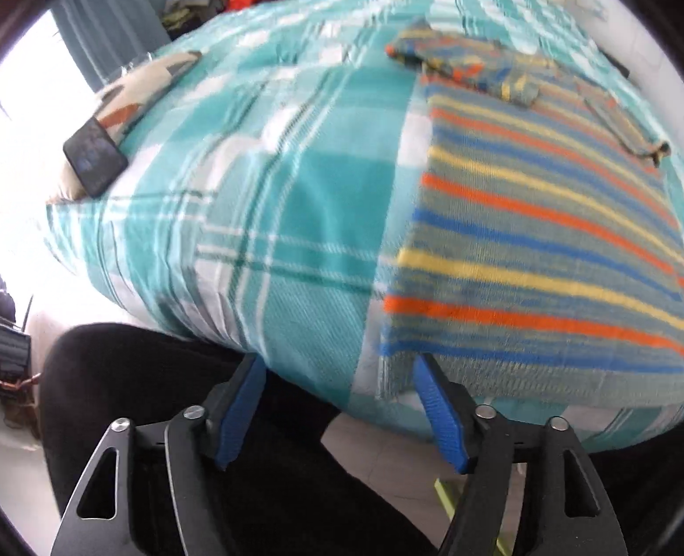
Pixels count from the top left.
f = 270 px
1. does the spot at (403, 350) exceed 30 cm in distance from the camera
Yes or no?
no
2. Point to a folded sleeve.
(465, 69)
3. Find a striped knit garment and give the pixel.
(540, 240)
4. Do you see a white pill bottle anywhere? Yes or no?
no
